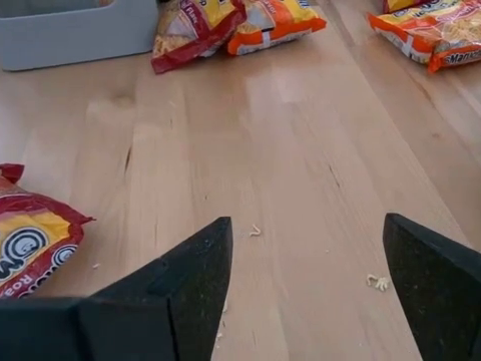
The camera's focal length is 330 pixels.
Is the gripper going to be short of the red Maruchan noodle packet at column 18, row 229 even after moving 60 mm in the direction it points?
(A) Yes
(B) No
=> A
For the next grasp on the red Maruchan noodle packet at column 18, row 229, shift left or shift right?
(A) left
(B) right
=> A
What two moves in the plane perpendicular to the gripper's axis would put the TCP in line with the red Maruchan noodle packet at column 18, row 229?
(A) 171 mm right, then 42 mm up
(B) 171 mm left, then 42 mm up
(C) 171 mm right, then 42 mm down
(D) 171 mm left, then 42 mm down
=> D
